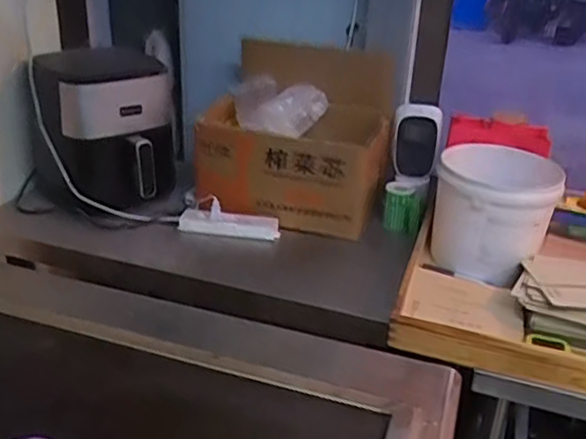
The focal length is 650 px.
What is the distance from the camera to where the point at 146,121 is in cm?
129.7

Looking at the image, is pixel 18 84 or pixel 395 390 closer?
pixel 395 390

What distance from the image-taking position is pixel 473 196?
3.493 feet

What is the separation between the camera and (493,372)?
3.055 ft

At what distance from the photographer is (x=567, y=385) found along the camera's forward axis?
907 mm

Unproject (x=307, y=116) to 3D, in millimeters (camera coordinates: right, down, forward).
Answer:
(33, -226, 1433)

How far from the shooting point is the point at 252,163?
50.85 inches

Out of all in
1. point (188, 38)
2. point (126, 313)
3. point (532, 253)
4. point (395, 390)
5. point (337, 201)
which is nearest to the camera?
point (395, 390)

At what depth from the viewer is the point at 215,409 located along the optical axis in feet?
2.198

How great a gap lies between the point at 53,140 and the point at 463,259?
82.3cm

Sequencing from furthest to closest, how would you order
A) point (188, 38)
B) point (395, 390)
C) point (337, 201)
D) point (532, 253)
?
point (188, 38)
point (337, 201)
point (532, 253)
point (395, 390)

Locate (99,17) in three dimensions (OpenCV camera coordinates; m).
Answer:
(-0.560, -0.585, 1.864)

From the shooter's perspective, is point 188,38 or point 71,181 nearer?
point 71,181

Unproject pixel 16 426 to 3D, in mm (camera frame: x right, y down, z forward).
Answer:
(-278, 207, 650)

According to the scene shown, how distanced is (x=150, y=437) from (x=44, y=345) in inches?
7.94

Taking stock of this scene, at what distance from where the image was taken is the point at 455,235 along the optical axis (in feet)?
3.671

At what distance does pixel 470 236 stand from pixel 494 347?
0.230 m

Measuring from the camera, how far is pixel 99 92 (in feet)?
4.116

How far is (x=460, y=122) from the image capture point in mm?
1267

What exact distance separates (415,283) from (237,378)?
412 millimetres

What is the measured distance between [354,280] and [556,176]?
0.408m

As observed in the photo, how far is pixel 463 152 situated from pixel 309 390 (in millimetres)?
603

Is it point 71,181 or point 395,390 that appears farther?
point 71,181
